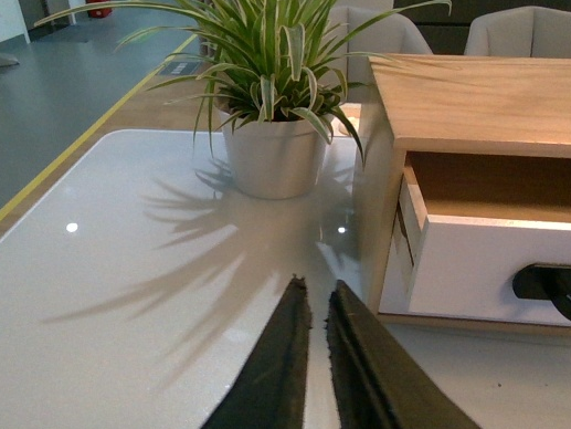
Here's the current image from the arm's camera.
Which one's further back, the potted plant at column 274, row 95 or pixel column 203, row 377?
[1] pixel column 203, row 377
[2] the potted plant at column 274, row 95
2
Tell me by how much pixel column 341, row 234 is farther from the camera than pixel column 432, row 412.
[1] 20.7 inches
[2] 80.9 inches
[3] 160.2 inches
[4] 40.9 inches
1
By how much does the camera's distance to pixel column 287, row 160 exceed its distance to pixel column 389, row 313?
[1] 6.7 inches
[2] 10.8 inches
1
